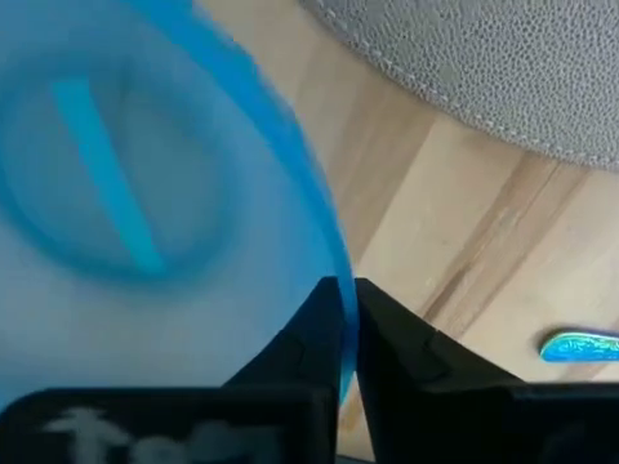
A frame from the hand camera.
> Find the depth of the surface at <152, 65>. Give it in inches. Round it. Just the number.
5
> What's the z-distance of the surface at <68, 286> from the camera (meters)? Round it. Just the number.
0.18
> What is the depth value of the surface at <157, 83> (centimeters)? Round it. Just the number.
13
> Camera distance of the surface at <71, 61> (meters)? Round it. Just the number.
0.13
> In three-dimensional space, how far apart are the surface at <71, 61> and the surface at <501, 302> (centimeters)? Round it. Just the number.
18
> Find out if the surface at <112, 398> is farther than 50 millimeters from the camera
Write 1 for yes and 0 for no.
0
